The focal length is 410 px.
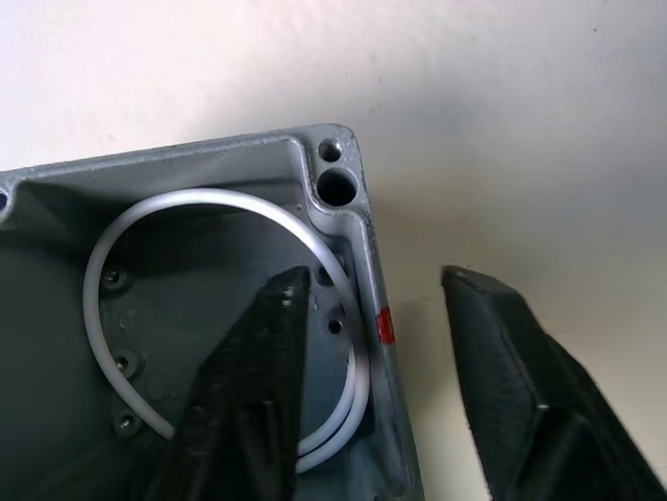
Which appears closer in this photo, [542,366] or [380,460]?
[542,366]

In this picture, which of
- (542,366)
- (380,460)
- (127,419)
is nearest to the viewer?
(542,366)

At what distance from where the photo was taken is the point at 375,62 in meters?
0.120

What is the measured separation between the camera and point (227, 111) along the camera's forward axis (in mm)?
120

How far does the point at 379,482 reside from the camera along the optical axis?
84 mm

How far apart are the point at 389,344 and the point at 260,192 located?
2.15 inches

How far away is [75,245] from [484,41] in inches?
5.02

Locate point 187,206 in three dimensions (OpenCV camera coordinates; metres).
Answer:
(-0.038, -0.011, 0.106)

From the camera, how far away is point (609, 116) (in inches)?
4.65

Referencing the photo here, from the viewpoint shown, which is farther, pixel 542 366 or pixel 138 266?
pixel 138 266

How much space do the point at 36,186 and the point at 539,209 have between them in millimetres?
121

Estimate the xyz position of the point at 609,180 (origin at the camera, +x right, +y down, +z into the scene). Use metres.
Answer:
(0.079, -0.020, 0.117)

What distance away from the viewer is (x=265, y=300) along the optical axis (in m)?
0.081

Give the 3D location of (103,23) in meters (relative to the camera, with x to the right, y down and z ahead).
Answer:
(-0.073, -0.071, 0.128)

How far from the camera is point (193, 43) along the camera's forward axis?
0.125 meters

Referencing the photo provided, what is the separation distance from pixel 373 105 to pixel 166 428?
0.102m

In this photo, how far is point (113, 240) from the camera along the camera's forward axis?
4.10 inches

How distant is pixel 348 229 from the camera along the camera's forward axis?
0.084 m

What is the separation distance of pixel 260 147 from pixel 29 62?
96 millimetres

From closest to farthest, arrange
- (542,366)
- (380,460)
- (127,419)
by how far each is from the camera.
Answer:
(542,366), (380,460), (127,419)

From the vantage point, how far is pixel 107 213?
0.104 meters

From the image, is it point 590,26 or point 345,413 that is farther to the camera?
point 590,26

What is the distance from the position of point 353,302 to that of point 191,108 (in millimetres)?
77
